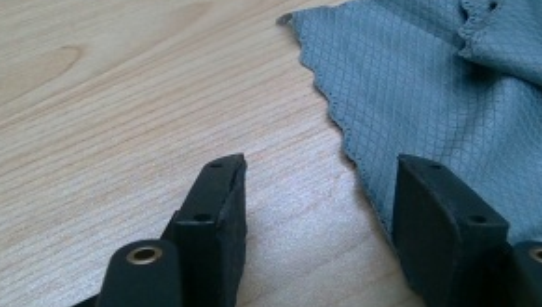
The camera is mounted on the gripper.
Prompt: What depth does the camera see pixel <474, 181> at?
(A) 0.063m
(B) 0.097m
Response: B

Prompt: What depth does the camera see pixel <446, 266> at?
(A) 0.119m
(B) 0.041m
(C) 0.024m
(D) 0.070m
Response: D

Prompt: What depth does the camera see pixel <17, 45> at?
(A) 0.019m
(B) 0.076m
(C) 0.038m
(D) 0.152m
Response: D

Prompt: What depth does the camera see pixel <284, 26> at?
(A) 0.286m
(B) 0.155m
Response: B

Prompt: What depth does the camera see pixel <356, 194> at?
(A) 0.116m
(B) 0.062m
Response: A

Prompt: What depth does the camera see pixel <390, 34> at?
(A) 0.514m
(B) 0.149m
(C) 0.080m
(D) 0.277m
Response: B

